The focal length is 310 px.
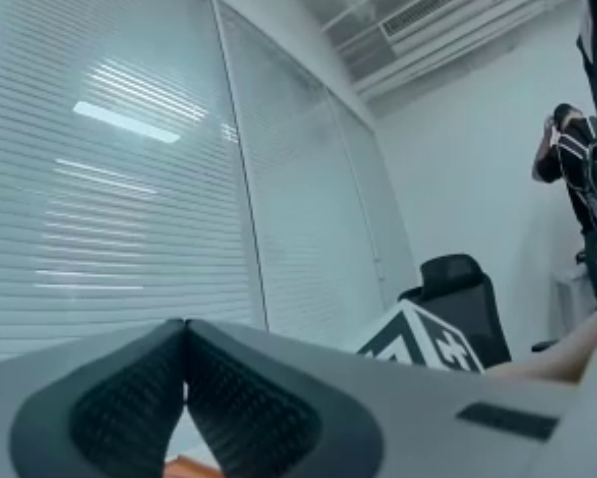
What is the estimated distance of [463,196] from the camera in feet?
8.378

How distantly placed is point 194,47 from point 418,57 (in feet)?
7.212

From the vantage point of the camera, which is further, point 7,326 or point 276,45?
point 276,45

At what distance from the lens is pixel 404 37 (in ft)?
7.473

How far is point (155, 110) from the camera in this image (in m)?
0.651

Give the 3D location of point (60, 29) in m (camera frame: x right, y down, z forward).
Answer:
(-0.495, -0.457, 0.426)

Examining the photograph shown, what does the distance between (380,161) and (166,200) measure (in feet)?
7.529

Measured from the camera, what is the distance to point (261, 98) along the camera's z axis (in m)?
1.132

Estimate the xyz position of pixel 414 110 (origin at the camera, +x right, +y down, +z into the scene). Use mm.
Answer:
(1109, -1095, 2752)

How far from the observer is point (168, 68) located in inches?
28.15

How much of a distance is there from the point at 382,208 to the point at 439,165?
0.848 metres

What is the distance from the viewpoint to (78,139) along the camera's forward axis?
18.01 inches

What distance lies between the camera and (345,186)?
167.4cm

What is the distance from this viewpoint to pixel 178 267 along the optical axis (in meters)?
0.636

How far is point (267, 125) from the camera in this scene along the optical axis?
111.2 centimetres

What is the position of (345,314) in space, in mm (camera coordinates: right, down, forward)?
(191, 300, 1315)

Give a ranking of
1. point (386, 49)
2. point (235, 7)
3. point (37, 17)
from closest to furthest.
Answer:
point (37, 17)
point (235, 7)
point (386, 49)

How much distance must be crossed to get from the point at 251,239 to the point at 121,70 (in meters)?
0.577

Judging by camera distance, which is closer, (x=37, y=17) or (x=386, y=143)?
(x=37, y=17)

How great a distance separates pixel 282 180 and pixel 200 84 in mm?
443

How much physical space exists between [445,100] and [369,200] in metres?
1.421

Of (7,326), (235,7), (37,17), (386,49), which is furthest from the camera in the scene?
(386,49)

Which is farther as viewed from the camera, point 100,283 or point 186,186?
point 186,186
